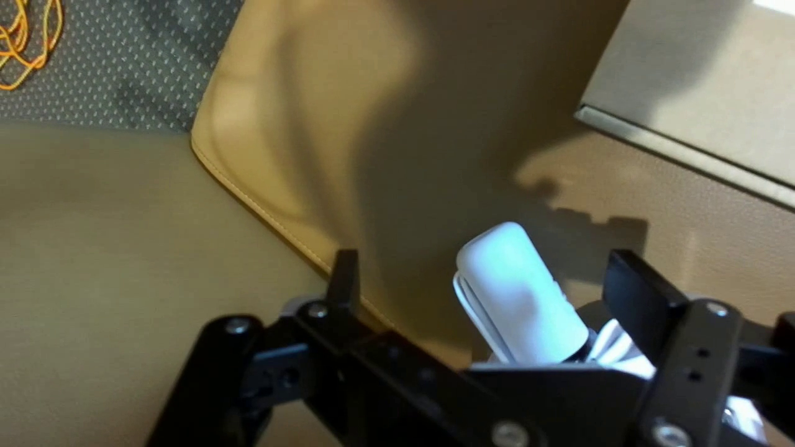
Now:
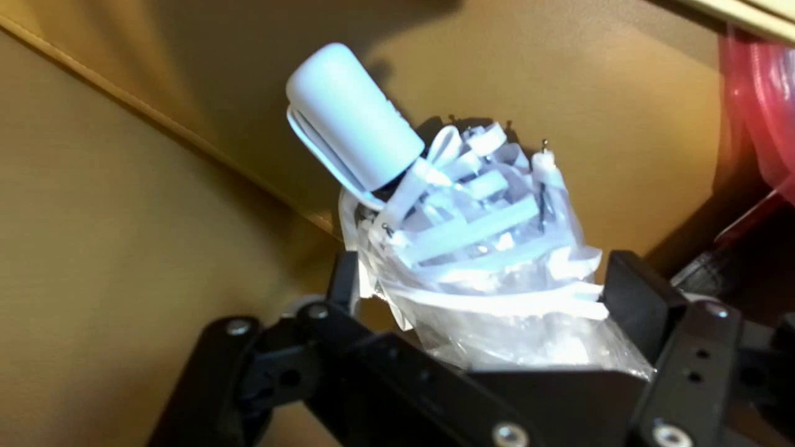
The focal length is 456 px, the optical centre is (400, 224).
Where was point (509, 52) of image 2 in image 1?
[671, 256]
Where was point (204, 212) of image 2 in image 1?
hidden
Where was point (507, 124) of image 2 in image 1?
hidden
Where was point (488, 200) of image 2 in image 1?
hidden
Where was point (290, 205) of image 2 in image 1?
hidden
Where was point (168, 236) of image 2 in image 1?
hidden
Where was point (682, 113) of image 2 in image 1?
out of view
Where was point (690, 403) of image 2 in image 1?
on the gripper
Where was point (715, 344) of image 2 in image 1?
on the gripper
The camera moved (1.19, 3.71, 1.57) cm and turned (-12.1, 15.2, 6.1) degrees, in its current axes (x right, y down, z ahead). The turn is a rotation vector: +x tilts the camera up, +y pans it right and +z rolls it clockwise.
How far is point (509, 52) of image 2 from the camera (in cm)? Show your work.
In image 1: (671, 256)
Lens distortion: small
With the camera's turn undone = (671, 256) rotated by (12.1, -15.2, -6.1) degrees = (526, 140)
Parallax in y = 140 - 52 = 88 px
Pixels from centre = 140 - 224 = -84 px
Depth = (focal length · move down - pixels from centre · move ahead) / parallax = (456 · 3.71 - (-84) · 1.57) / 88 = (1691.76 - (-131.88)) / 88 = 1823.64 / 88 = 20.7 cm
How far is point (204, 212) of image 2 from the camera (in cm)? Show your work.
In image 1: hidden, so can't triangulate
Estimated depth ≈ 23.9 cm
